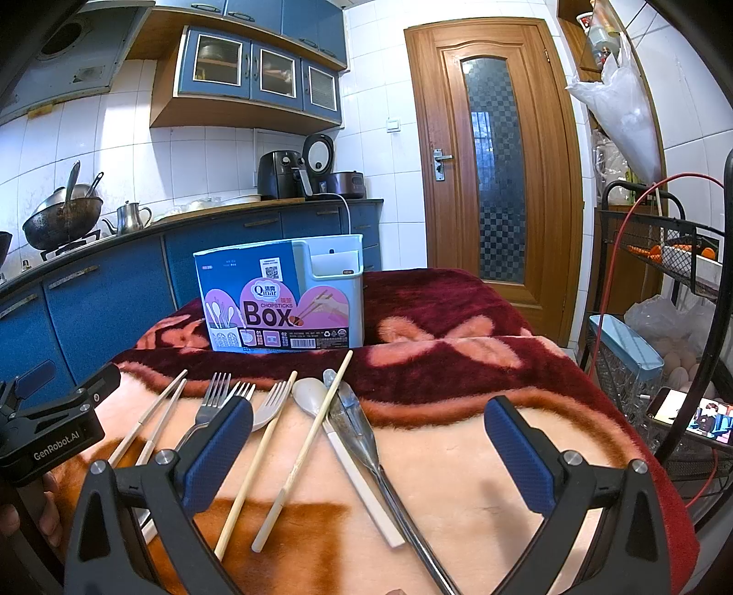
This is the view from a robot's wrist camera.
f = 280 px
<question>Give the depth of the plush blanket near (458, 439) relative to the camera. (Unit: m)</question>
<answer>about 0.157 meters</answer>
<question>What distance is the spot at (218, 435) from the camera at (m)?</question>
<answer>about 0.077 meters</answer>
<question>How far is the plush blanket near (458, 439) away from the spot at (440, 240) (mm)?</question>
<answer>about 1436 millimeters</answer>
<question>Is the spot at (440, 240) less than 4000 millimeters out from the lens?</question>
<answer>yes</answer>
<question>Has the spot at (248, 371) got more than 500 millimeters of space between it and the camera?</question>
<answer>no</answer>
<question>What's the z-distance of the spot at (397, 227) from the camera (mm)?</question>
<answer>about 1581 millimeters</answer>
